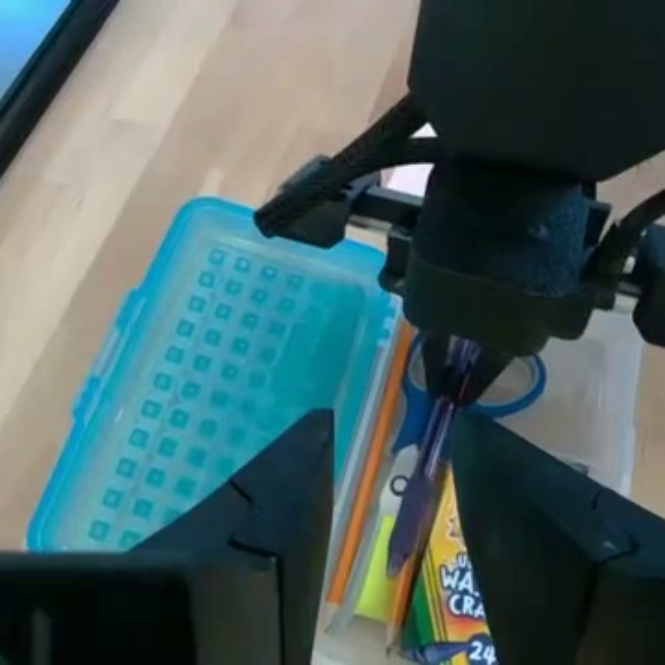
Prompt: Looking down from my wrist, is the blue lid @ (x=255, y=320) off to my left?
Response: yes

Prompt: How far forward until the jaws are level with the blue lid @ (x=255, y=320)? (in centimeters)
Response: 24.6 cm

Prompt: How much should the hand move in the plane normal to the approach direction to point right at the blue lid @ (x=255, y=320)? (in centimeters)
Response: left 6.2 cm, down 5.7 cm

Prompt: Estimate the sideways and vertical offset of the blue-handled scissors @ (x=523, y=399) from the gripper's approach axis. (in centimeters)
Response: right 9.1 cm, down 9.0 cm

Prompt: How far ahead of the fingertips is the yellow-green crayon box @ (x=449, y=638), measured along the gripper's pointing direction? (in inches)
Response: 4.3 in

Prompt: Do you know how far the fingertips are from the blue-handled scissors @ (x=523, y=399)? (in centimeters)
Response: 24.2 cm

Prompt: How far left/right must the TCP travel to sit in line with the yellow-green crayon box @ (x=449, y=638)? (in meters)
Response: right 0.038 m

